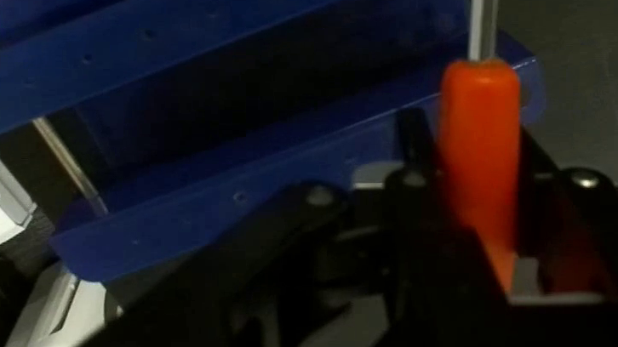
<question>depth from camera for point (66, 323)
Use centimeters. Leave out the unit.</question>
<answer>106.8</answer>
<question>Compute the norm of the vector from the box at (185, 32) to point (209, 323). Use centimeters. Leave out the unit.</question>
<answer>14.4</answer>
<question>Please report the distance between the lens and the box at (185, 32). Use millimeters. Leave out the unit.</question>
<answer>218</answer>
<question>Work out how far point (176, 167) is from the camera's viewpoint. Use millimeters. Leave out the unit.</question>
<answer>287</answer>
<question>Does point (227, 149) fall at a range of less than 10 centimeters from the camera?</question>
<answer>No.</answer>
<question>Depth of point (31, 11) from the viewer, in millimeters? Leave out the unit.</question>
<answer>249</answer>
